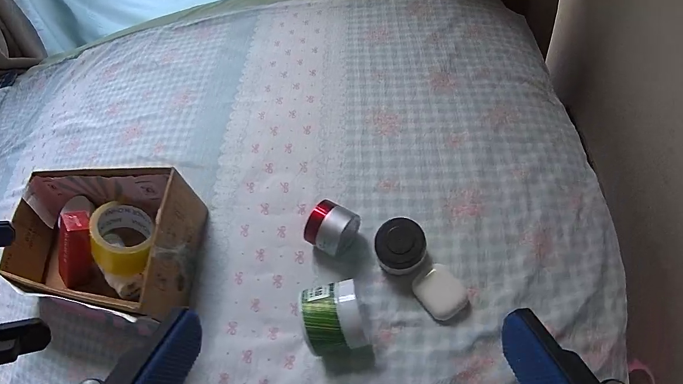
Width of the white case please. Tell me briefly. I'd estimate 4.6 cm.
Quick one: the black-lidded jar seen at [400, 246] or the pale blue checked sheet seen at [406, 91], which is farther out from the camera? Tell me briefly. The pale blue checked sheet, it's more distant.
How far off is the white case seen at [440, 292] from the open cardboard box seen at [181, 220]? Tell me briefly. Around 29.1 cm.
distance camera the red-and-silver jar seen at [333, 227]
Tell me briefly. Estimated at 36.3 cm.
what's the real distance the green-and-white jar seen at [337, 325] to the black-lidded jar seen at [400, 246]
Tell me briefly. Roughly 10.0 cm.
